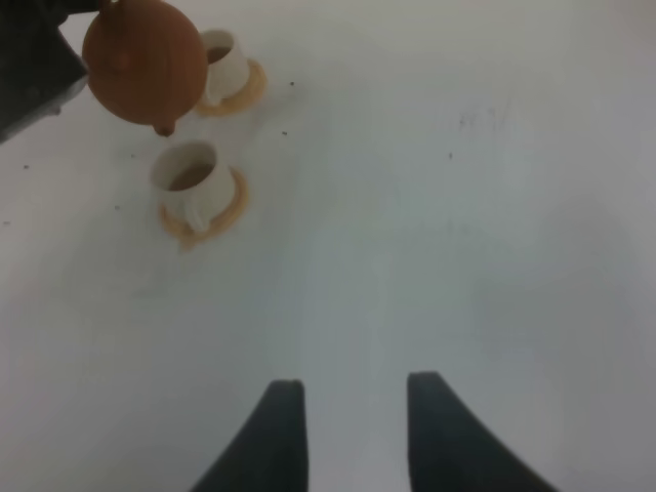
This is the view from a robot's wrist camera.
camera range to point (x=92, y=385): 35.4 centimetres
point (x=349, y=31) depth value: 50.6 centimetres
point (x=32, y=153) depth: 50.2 centimetres
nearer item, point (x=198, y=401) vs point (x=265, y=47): Point (x=198, y=401)
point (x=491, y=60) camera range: 44.5 centimetres
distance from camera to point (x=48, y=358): 37.3 centimetres
